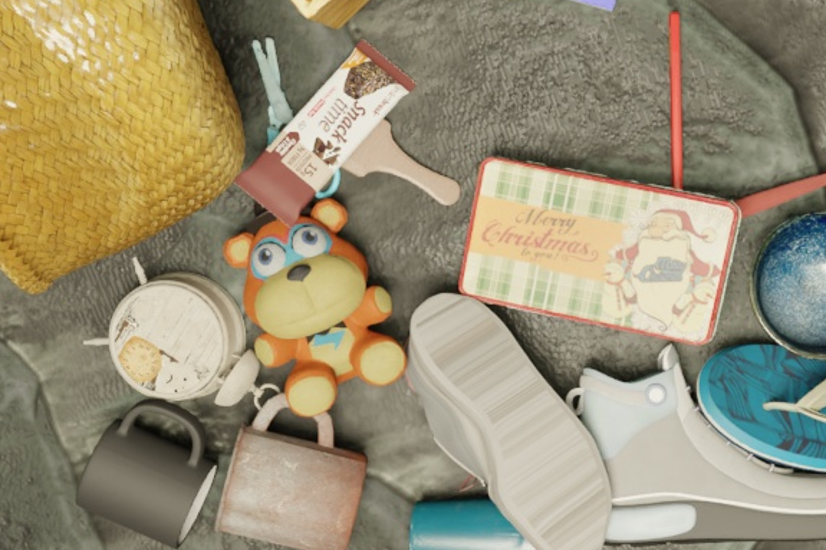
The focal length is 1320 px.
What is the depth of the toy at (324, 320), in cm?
102.8
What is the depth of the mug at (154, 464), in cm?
105.6
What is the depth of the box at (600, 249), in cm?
102.4
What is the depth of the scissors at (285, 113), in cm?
103.9
